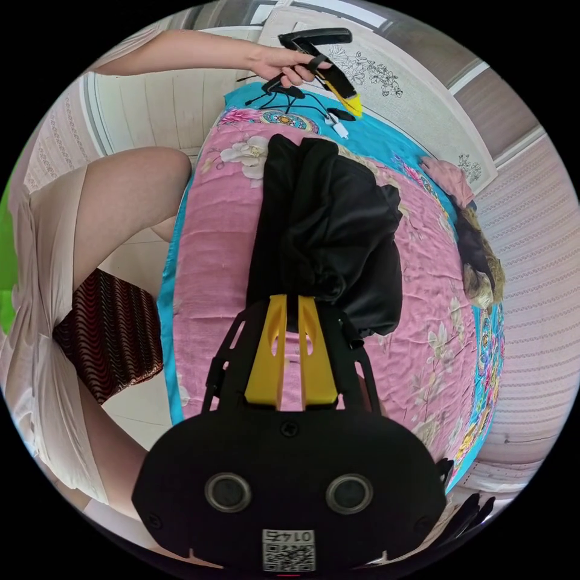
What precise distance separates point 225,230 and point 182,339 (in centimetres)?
17.7

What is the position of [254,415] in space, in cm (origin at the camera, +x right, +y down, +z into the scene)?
(-1.1, 4.0, 4.8)

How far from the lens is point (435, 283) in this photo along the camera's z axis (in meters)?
0.375

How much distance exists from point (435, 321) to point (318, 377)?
0.473 meters

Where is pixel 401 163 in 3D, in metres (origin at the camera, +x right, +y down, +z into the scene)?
(0.520, -0.609, 0.528)

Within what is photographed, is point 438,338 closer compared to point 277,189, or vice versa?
point 277,189

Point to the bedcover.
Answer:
(375, 136)

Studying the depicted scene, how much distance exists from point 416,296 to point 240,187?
1.456ft

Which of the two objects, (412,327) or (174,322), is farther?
(412,327)

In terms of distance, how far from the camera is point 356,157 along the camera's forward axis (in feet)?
1.334

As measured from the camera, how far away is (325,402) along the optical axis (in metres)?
0.058

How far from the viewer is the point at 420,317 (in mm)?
329

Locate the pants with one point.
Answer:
(330, 230)

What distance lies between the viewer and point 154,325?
0.657 meters

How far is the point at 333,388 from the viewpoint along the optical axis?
2.42 inches

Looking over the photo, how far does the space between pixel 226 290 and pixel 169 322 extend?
0.464ft

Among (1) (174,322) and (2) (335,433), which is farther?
(1) (174,322)

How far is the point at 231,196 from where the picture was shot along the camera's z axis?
0.259 meters

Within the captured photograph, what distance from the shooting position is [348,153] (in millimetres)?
391
